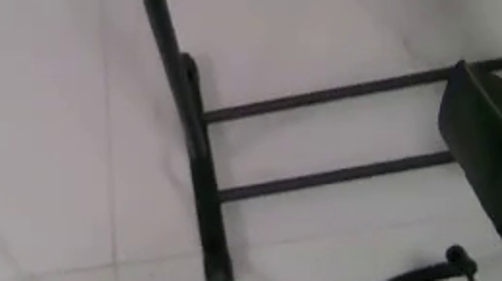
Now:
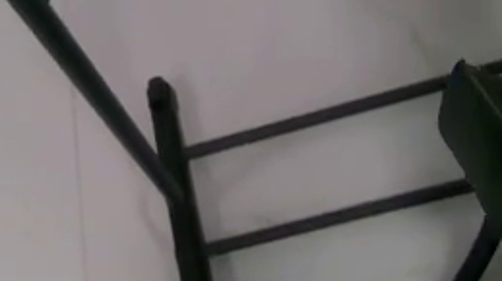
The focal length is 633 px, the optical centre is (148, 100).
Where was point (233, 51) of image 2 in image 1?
[250, 39]
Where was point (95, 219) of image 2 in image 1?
[123, 168]
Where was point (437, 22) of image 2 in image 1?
[423, 30]
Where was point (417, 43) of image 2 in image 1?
[405, 44]
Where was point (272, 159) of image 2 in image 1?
[280, 129]
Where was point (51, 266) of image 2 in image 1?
[81, 204]
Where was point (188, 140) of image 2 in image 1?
[207, 107]
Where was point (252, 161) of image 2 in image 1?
[263, 129]
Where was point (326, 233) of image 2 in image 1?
[324, 190]
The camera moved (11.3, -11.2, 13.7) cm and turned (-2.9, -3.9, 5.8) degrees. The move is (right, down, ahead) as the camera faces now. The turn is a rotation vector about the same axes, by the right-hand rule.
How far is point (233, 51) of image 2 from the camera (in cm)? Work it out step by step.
Match in image 1: (250, 39)
Lens distortion: small
Without the rotation = (250, 39) rotated by (2.9, 3.9, -5.8) degrees = (287, -7)
Parallax in y = -7 − 51 = -58 px
Pixels from centre = -7 − 100 = -107 px
Depth = (focal length × move down − pixels from centre × move ahead) ÷ parallax = (633 × (-11.2) − (-107) × 13.7) ÷ (-58) = (-7089.6 − (-1465.9)) ÷ (-58) = -5623.7 ÷ (-58) = 97.0 cm
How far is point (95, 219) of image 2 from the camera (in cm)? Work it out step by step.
Match in image 1: (123, 168)
Lens distortion: small
Without the rotation = (123, 168) rotated by (2.9, 3.9, -5.8) degrees = (171, 136)
Parallax in y = 136 − 219 = -83 px
Pixels from centre = 136 − 100 = 36 px
Depth = (focal length × move down − pixels from centre × move ahead) ÷ parallax = (633 × (-11.2) − 36 × 13.7) ÷ (-83) = (-7089.6 − 493.2) ÷ (-83) = -7582.8 ÷ (-83) = 91.4 cm
